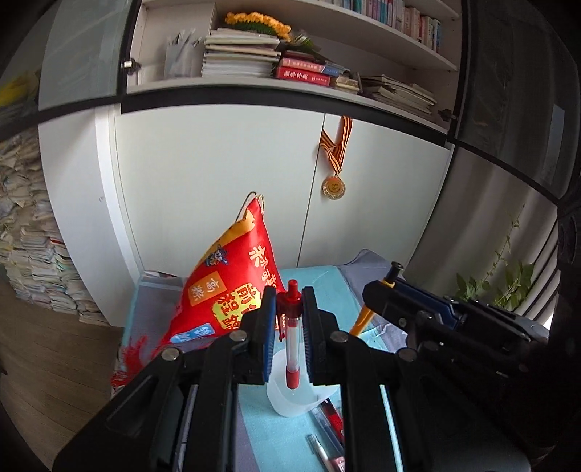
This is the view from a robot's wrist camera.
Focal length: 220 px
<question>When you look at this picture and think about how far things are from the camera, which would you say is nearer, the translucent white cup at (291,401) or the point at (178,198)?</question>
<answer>The translucent white cup at (291,401)</answer>
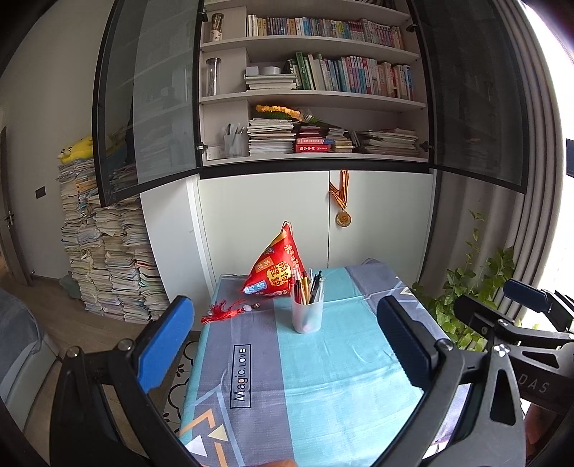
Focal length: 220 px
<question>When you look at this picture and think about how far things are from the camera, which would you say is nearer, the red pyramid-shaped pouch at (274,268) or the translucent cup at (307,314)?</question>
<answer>The translucent cup</answer>
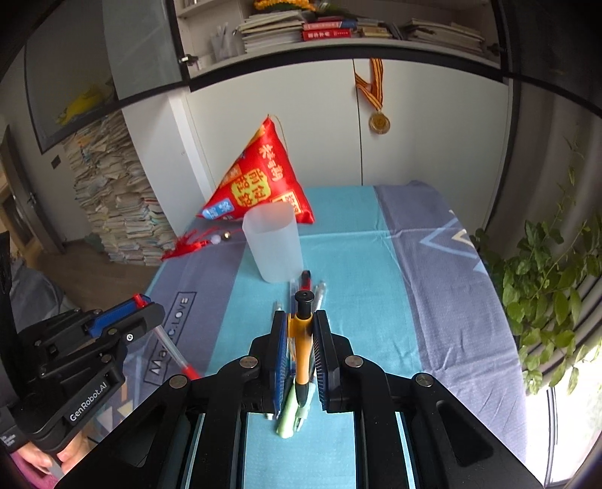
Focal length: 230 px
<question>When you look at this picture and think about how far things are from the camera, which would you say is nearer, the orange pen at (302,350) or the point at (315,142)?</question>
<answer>The orange pen at (302,350)</answer>
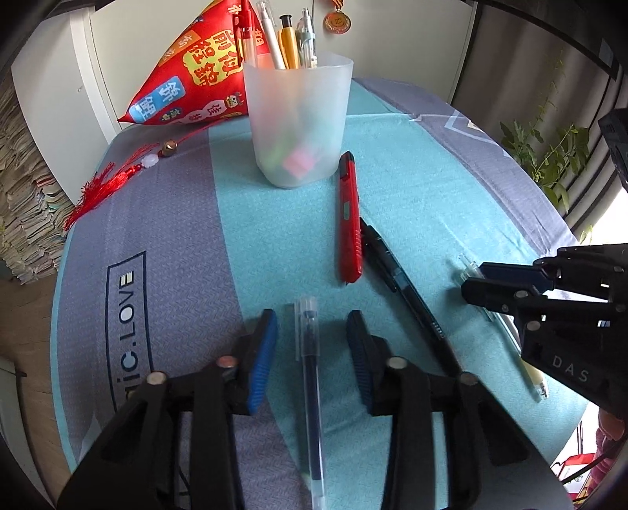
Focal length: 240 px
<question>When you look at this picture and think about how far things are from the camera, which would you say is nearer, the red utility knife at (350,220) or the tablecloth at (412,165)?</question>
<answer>The red utility knife</answer>
